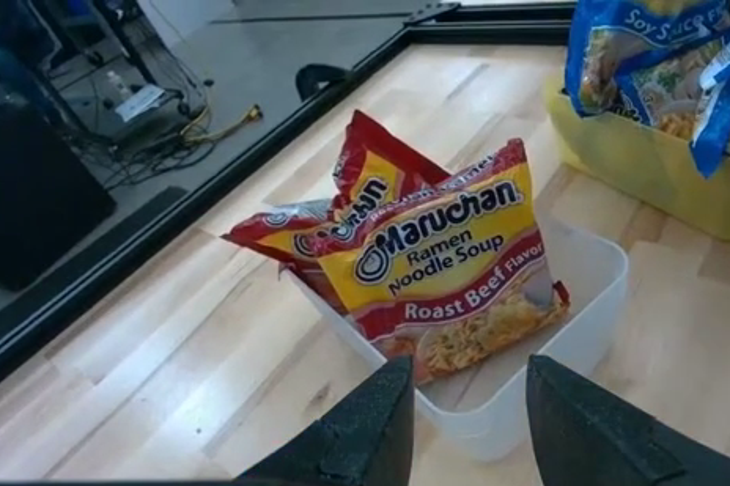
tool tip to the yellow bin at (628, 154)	296 millimeters
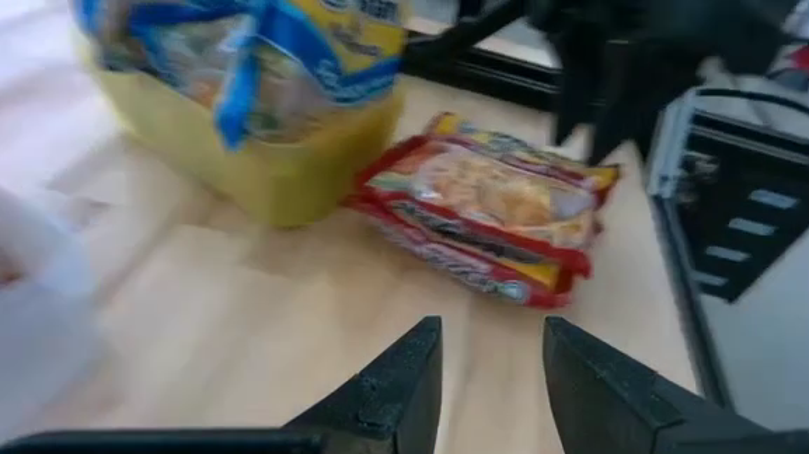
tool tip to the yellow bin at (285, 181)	190 millimeters
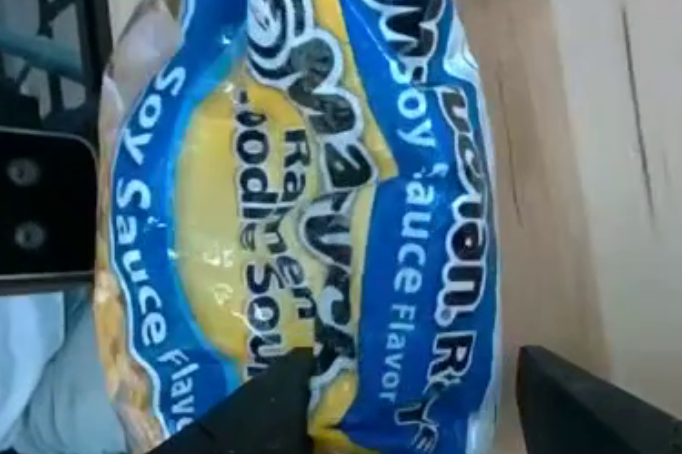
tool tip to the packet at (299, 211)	40 millimeters
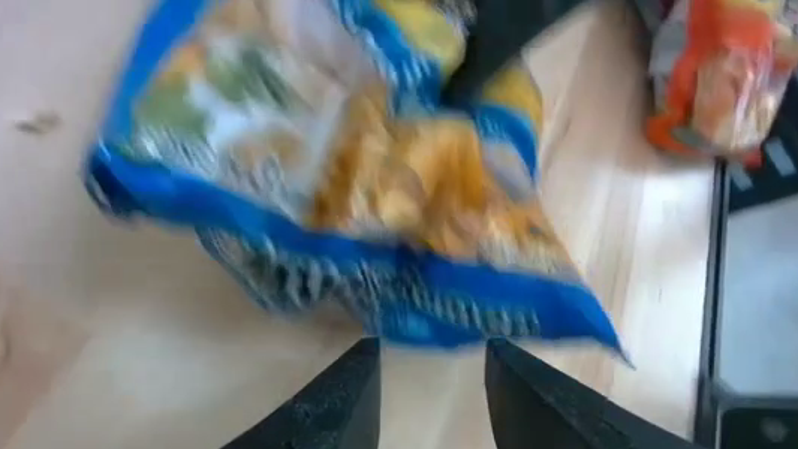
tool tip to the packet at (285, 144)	56 millimeters
